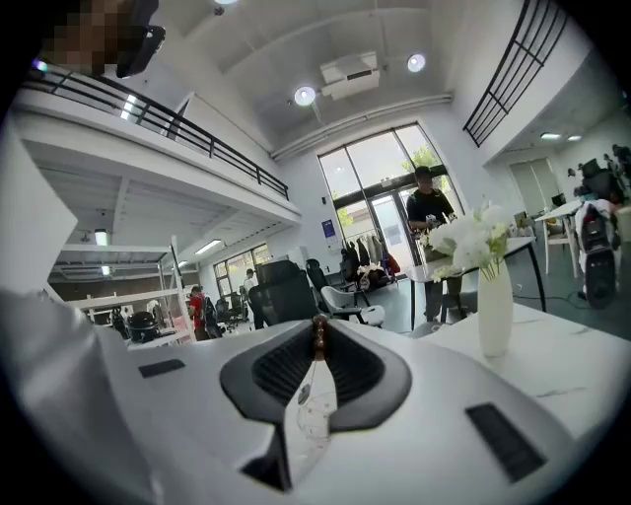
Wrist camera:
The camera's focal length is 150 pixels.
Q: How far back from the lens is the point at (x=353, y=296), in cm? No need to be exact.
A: 157 cm
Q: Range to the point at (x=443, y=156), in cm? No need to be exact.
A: 296 cm
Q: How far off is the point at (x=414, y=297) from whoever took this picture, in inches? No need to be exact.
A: 55 in
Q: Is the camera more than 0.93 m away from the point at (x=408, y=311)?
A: yes
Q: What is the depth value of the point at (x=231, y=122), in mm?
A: 2761 mm
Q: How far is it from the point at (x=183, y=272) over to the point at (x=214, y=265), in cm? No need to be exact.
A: 132 cm
